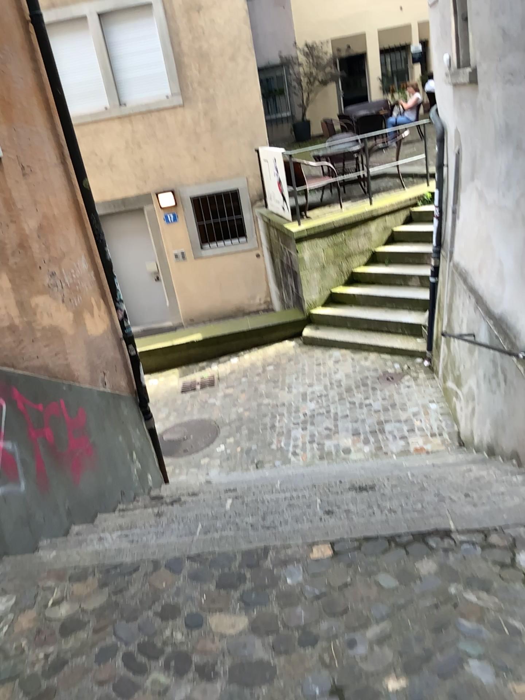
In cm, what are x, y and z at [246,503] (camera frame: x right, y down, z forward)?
(-8, 85, 308)

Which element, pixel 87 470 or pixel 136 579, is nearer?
pixel 136 579

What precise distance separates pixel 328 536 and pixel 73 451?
5.54 feet

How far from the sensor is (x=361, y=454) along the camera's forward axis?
177 inches

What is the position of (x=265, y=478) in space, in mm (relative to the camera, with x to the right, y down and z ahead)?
(26, 866, 3703)

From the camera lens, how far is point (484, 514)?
91.2 inches

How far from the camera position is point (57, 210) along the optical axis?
12.0ft

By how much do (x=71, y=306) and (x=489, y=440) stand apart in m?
3.05

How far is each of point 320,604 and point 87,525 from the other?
1478 mm

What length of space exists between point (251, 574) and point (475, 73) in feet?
11.9

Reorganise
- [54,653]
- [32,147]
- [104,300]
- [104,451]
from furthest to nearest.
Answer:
[104,300], [104,451], [32,147], [54,653]

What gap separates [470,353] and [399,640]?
113 inches

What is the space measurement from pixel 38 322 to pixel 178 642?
1.92 meters

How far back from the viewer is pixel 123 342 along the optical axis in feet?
15.2

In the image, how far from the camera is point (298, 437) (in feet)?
16.1

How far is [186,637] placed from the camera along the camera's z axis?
1.92 metres

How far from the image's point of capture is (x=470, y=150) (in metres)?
4.30

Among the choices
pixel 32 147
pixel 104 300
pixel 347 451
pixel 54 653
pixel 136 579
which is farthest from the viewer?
pixel 347 451

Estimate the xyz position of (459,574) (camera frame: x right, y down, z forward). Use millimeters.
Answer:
(679, 795, 1995)

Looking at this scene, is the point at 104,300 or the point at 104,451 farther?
the point at 104,300

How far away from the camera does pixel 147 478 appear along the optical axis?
4574mm

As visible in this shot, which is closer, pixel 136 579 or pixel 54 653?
pixel 54 653

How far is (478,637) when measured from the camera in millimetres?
1733
